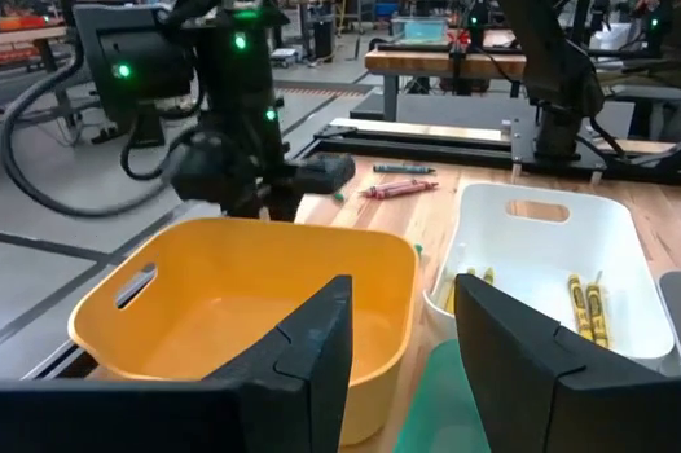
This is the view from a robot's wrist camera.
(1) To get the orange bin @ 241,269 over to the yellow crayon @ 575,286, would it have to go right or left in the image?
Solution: right
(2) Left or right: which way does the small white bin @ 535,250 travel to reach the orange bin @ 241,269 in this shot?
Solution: left
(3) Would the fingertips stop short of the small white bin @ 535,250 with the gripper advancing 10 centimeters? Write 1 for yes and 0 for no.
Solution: 1
